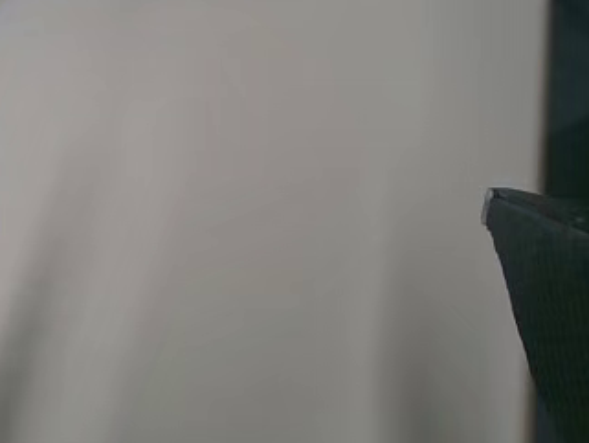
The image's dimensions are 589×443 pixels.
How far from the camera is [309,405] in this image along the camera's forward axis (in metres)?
0.157

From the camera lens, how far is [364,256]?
173 mm

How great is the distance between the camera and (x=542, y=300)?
94 mm

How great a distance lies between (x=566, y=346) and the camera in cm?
8.8

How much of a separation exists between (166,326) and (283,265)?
30 mm

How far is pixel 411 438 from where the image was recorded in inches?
6.05

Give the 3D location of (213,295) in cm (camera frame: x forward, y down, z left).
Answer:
(16.7, 1.7, 1.9)

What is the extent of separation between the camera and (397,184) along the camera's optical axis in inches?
7.20

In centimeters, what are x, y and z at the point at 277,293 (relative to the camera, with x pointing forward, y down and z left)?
(16.8, 1.6, 0.4)

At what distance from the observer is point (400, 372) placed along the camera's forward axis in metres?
0.160

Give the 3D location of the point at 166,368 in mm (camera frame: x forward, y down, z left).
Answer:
(159, 32, 28)

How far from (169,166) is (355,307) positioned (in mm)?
58

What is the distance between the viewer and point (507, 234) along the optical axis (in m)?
0.105

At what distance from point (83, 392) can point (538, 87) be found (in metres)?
0.140

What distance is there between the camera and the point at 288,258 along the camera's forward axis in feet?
0.565
